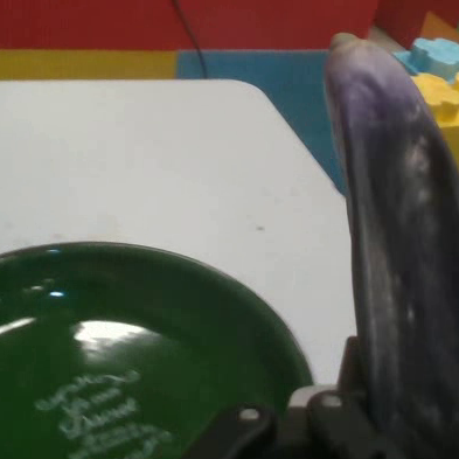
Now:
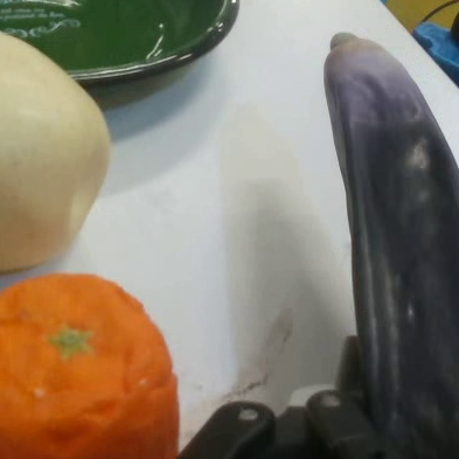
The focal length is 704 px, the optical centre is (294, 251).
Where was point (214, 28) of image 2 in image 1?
out of view
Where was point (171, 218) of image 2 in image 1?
out of view
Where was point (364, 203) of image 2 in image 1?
moved
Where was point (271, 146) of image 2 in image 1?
out of view
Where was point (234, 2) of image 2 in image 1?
hidden
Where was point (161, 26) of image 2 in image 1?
hidden
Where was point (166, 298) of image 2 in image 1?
out of view
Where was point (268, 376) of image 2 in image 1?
out of view
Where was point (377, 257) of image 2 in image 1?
moved
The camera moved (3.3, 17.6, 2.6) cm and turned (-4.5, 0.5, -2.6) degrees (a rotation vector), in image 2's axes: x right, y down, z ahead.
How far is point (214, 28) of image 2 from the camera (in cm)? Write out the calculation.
Match in image 1: out of view, so can't triangulate
Estimated depth ≈ 32.0 cm
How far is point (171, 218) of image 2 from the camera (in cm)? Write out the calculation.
Match in image 1: out of view, so can't triangulate
Estimated depth ≈ 27.1 cm
